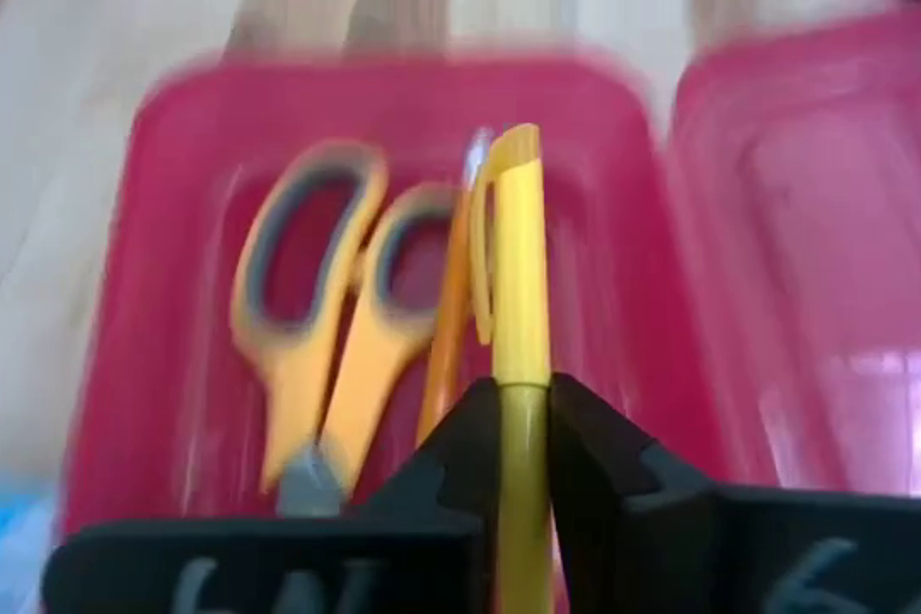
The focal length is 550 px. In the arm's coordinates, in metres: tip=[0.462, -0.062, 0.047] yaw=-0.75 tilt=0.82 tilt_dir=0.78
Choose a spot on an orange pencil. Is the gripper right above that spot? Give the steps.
Orange pencil: at (449, 324)
Where the gripper would land: (501, 403)
Offset right in the picture ~ -0.010 m
Offset up in the picture ~ 0.028 m
Picture right, in the arm's axes = (cos(yaw), sin(yaw)) = (cos(-0.75), sin(-0.75)) = (0.732, -0.682)
Picture up, in the arm's axes = (-sin(yaw), cos(yaw)) = (0.682, 0.732)
Move = offset right * picture right + offset up * picture up = -0.010 * (0.732, -0.682) + 0.028 * (0.682, 0.732) = (0.012, 0.027) m
New position = tip + move = (0.462, -0.062) + (0.012, 0.027) = (0.474, -0.035) m
Length of the move = sqrt(0.012**2 + 0.027**2) = 0.030 m
Lined up (within 0.02 m)? 0.030 >= 0.02, so no
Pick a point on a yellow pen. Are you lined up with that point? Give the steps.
Yellow pen: at (519, 256)
Where the gripper would land: (501, 403)
Offset right in the picture ~ 0.002 m
Offset up in the picture ~ 0.023 m
Picture right, in the arm's axes = (cos(yaw), sin(yaw)) = (cos(-0.75), sin(-0.75)) = (0.732, -0.682)
Picture up, in the arm's axes = (-sin(yaw), cos(yaw)) = (0.682, 0.732)
Move = offset right * picture right + offset up * picture up = 0.002 * (0.732, -0.682) + 0.023 * (0.682, 0.732) = (0.017, 0.015) m
New position = tip + move = (0.462, -0.062) + (0.017, 0.015) = (0.479, -0.047) m
Length of the move = sqrt(0.017**2 + 0.015**2) = 0.023 m
Lined up (within 0.02 m)? 0.023 >= 0.02, so no
